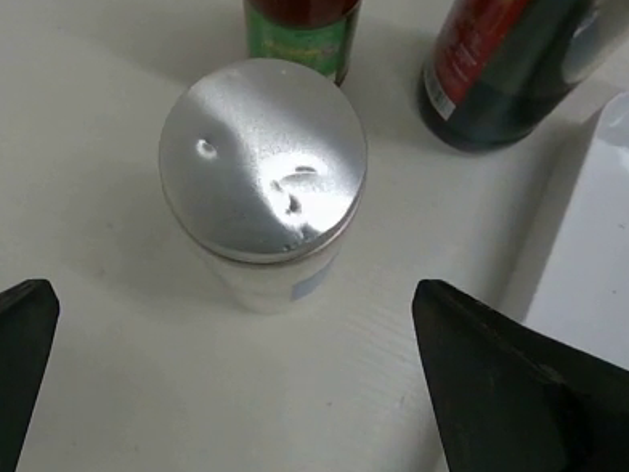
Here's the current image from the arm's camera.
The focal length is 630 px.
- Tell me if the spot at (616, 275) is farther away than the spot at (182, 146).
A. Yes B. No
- A. Yes
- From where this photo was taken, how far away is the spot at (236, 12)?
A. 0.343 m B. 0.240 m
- A. 0.343 m
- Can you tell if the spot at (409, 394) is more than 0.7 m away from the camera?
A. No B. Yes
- A. No
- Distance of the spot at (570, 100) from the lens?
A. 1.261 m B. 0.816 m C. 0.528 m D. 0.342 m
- D. 0.342 m
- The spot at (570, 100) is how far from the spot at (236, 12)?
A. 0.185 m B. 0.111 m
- A. 0.185 m
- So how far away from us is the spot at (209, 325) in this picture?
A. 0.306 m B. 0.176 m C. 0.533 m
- A. 0.306 m
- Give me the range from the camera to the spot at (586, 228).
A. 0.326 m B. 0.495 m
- A. 0.326 m
